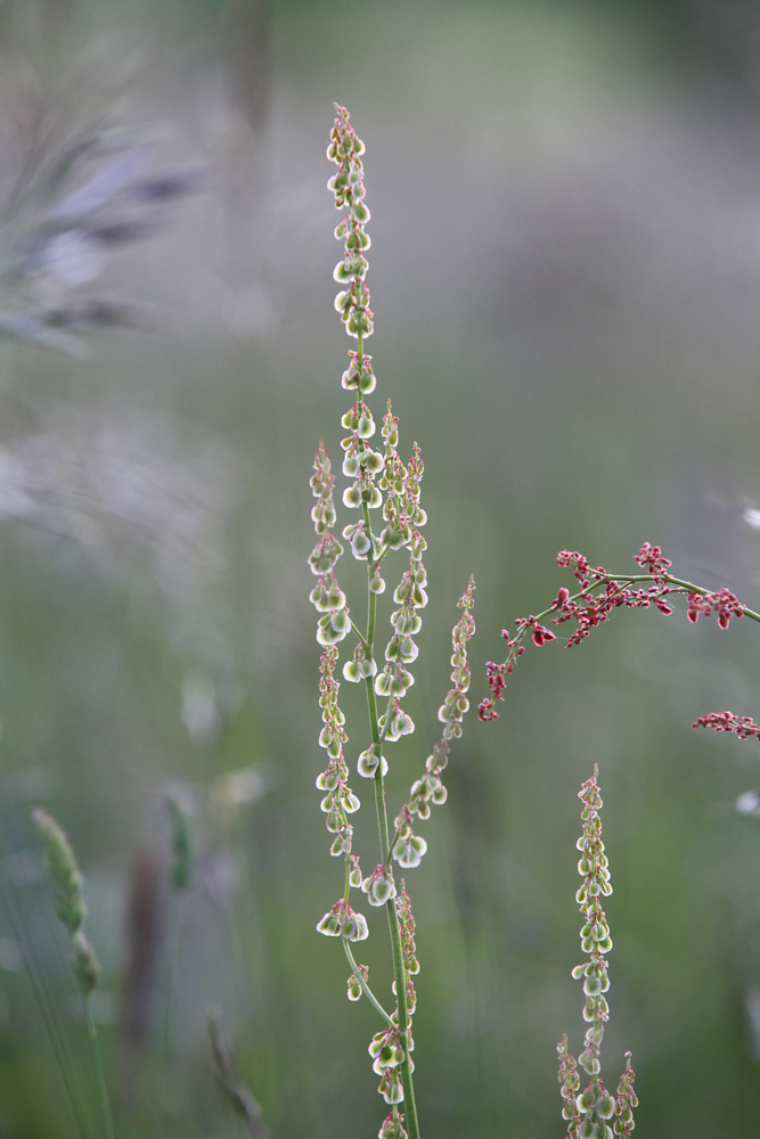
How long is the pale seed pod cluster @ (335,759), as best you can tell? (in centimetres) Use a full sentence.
Measured end to end, the pale seed pod cluster @ (335,759) is approximately 4.4 centimetres.

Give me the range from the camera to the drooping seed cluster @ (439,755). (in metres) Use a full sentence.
Measured from the camera, the drooping seed cluster @ (439,755) is 0.164 metres away.

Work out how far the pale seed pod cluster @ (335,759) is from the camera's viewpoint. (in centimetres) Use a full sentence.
The pale seed pod cluster @ (335,759) has a depth from the camera of 16.3 centimetres.

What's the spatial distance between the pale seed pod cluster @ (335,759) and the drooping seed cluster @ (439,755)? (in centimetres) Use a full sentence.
Measured in 3D, the distance from the pale seed pod cluster @ (335,759) to the drooping seed cluster @ (439,755) is 1.6 centimetres.

